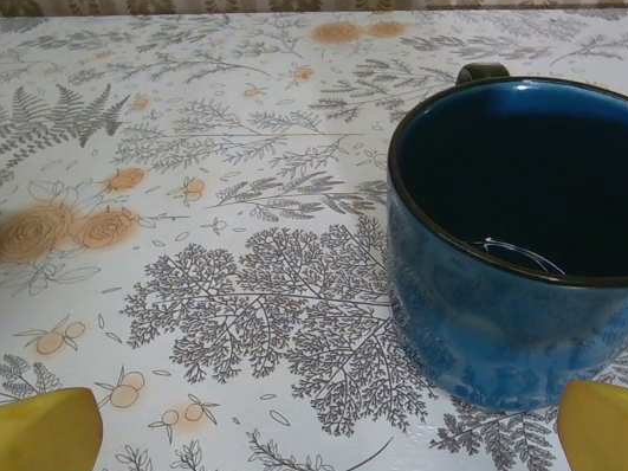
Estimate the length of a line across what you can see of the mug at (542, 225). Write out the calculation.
Physical span ≈ 11.1 cm
Opposite edges: (542, 78), (542, 405)
Span in pixels = 405 - 78 = 327 px
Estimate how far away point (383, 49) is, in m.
0.354
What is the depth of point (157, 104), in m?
0.325
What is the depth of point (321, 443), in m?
0.165
